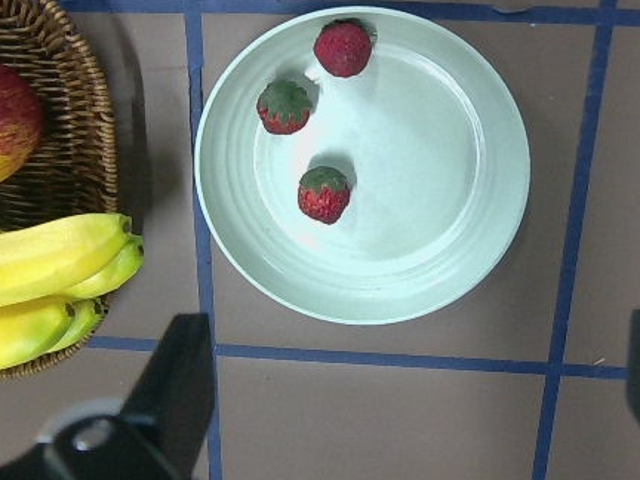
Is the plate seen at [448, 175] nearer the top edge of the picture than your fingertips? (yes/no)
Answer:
Yes.
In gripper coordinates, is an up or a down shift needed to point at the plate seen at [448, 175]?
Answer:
Down.
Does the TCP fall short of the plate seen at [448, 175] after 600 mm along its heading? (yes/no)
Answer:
No.
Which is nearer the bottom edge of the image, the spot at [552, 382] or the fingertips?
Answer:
The spot at [552, 382].
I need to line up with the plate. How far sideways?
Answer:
31 mm right.
